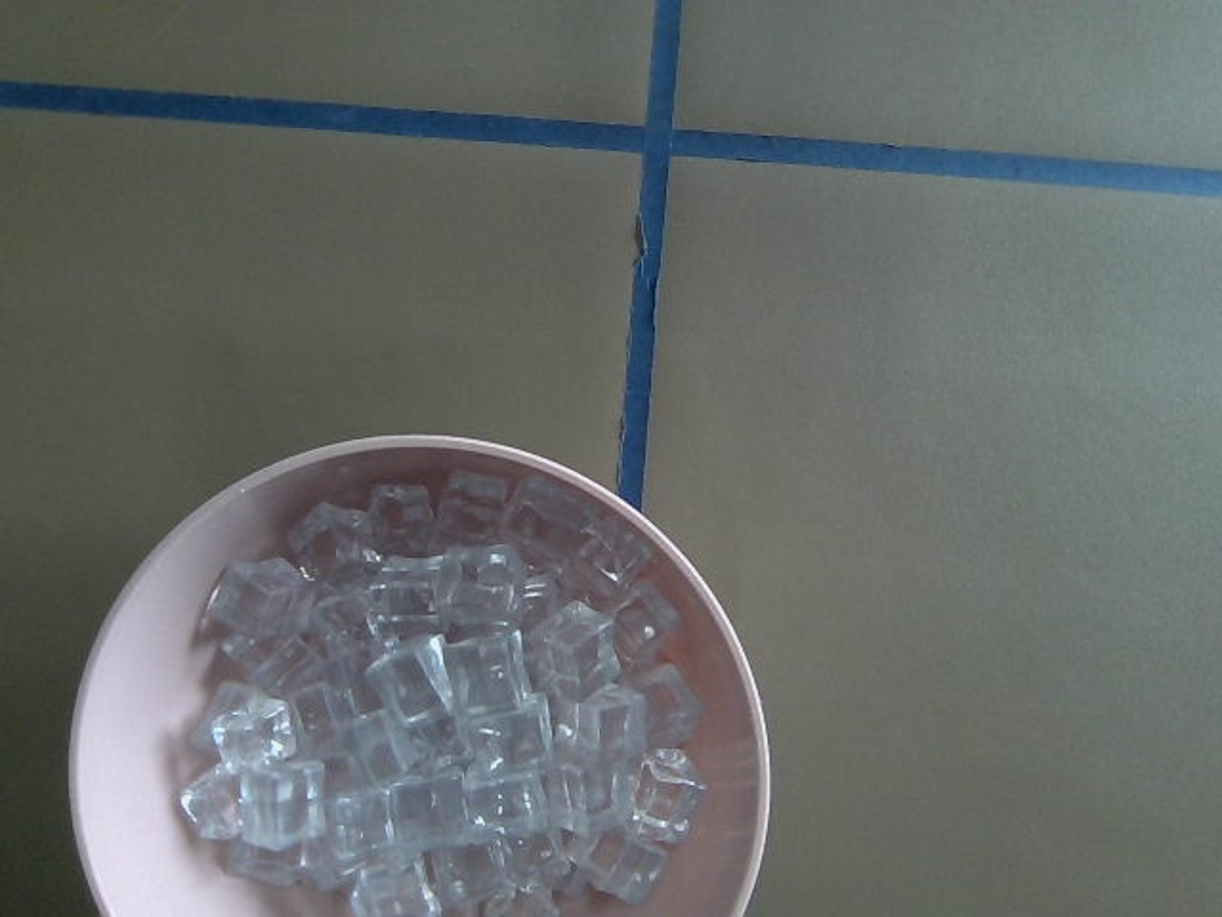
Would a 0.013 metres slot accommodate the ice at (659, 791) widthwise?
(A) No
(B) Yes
A
